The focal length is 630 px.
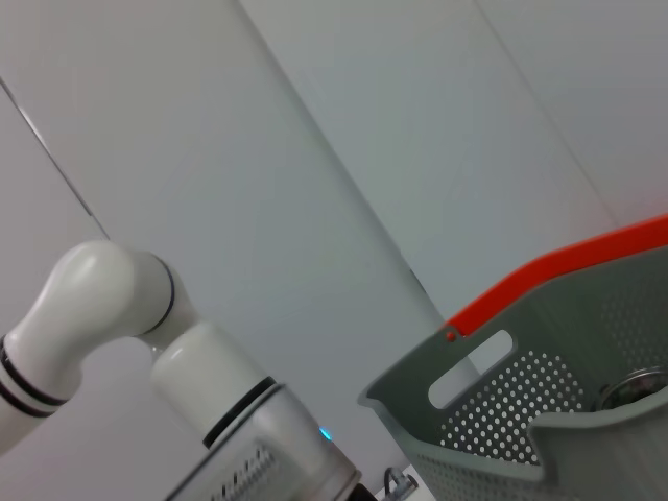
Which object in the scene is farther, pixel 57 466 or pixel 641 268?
pixel 57 466

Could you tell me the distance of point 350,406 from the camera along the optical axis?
2.888 ft

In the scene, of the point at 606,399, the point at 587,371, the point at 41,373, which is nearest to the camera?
the point at 41,373

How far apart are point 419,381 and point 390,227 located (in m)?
0.393

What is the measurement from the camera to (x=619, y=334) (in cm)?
59.5

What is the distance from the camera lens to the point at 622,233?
1.805ft

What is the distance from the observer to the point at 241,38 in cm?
92.4

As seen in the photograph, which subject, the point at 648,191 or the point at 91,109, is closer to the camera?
the point at 648,191

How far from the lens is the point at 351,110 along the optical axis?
89.6cm

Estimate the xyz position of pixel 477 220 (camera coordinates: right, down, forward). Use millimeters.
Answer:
(170, -42, 781)

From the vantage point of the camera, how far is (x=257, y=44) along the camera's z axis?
92.9 cm

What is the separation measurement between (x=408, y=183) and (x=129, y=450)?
49.2 centimetres

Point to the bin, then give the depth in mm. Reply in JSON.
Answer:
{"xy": [543, 419], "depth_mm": 309}

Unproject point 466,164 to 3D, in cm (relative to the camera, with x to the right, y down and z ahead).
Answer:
(14.9, -10.7, 75.1)

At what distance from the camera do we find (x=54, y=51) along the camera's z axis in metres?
0.841

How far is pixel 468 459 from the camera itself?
409mm

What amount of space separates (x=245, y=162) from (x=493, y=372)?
46.7 centimetres

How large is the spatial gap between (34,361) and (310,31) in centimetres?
62.7
